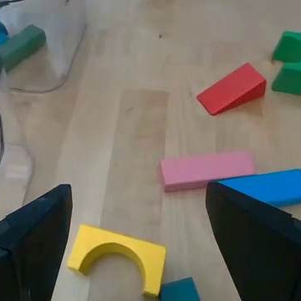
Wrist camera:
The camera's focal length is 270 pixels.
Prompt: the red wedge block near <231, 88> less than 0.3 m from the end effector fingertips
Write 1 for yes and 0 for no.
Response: 1

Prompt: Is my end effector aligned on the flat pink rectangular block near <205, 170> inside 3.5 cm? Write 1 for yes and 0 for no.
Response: 0

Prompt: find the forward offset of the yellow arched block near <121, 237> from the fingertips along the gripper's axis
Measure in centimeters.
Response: 5.0 cm.

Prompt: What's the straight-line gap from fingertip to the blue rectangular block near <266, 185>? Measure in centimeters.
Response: 14.6 cm.

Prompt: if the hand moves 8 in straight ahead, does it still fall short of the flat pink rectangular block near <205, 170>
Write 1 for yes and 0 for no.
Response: 0

